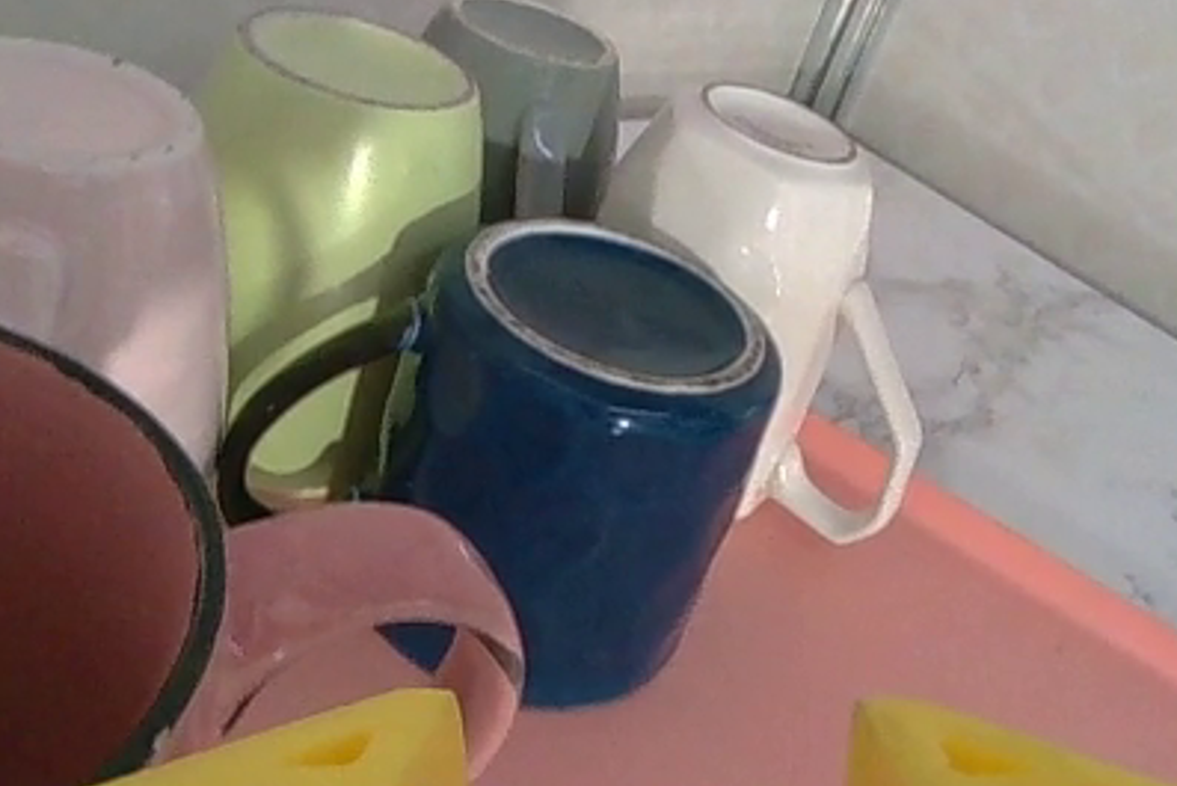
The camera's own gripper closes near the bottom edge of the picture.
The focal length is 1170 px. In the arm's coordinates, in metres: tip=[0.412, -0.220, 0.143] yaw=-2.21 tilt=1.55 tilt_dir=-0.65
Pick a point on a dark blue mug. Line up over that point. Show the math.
Dark blue mug: at (597, 443)
Where the gripper would land: below the picture
Offset right in the picture ≈ 0.005 m
Offset up in the picture ≈ 0.128 m
Picture right, in the arm's axes = (cos(yaw), sin(yaw)) = (cos(-2.21), sin(-2.21)) = (-0.597, -0.803)
Picture up, in the arm's axes = (-sin(yaw), cos(yaw)) = (0.803, -0.597)
Move = offset right × picture right + offset up × picture up = 0.005 × (-0.597, -0.803) + 0.128 × (0.803, -0.597) = (0.100, -0.080) m
Target = tip + move = (0.412, -0.220) + (0.100, -0.080) = (0.512, -0.300) m
Length of the move = √(0.100² + (-0.080)²) = 0.128 m
Lined up to begin with (within 0.02 m)? 0.128 ≥ 0.02, so no
